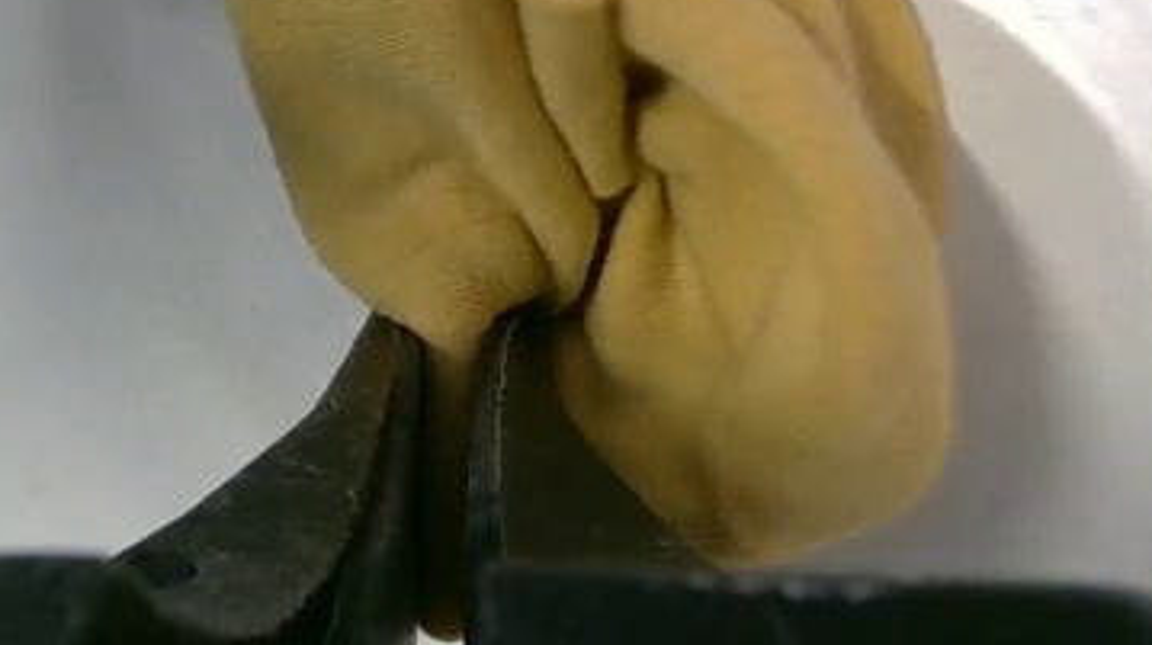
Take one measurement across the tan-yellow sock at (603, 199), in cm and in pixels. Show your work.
Actual size ≈ 6.2 cm
Opposite edges: (340, 284), (942, 91)
Size in the image = √((942 − 340)² + (284 − 91)²) = 632 px
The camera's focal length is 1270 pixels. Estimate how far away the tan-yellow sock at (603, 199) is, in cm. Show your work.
Depth = focal length × actual size ÷ size in the image = 1270 × 6.2 ÷ 632 = 12.5 cm
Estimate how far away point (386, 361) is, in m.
0.121
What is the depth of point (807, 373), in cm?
10.5
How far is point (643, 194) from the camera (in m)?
0.122
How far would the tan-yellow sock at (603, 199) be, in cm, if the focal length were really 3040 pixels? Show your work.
Depth = focal length × actual size ÷ size in the image = 3040 × 6.2 ÷ 632 = 29.8 cm
